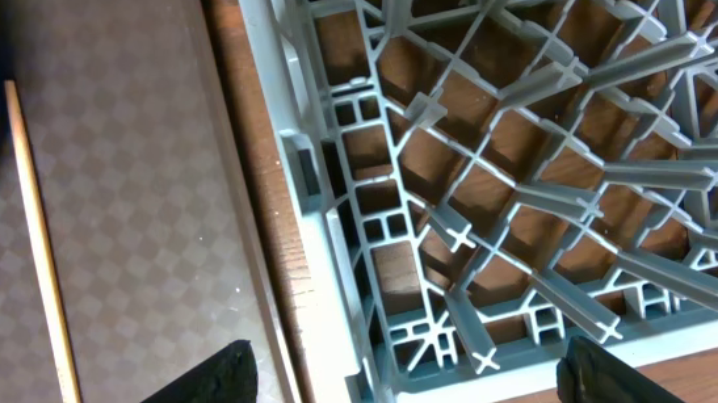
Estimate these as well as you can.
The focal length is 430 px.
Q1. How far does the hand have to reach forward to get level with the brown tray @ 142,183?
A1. The forward distance from the fingertips along the approach axis to the brown tray @ 142,183 is 16.1 centimeters.

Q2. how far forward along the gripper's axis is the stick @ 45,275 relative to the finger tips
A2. Depth-wise, along the approach, the stick @ 45,275 lies in front of the fingers by 14.2 centimeters.

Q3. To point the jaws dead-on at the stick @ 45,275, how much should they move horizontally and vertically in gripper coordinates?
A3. The in-plane displacement from the gripper axis to the stick @ 45,275 amounts to 21.4 centimeters left and 6.3 centimeters down.

